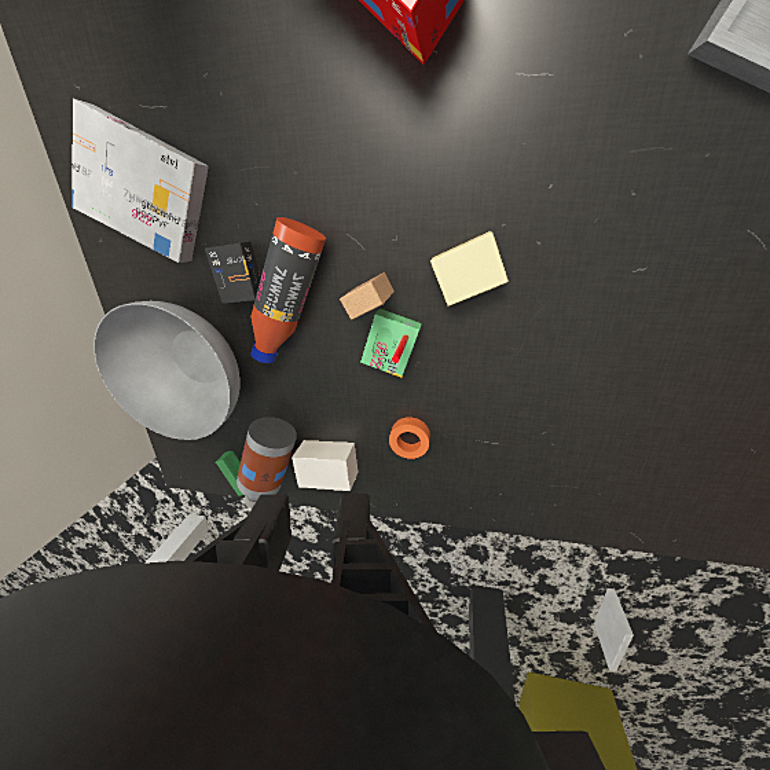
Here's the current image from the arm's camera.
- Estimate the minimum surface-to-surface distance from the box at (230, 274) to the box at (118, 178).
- 3 cm
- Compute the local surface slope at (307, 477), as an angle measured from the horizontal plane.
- 0 deg
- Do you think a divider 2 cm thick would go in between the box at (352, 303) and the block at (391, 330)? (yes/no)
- no
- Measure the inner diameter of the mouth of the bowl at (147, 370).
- 18 cm
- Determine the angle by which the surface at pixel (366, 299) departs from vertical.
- 90 deg
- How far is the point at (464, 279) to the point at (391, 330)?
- 10 cm
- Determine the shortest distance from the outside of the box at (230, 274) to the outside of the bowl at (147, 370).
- 3 cm
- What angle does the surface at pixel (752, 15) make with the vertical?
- 90 deg
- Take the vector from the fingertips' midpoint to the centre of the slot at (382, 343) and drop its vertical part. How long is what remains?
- 6 cm
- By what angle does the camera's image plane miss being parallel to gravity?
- 62 deg
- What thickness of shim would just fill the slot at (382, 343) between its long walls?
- 2 cm
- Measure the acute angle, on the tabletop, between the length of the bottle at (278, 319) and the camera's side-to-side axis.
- 65 deg
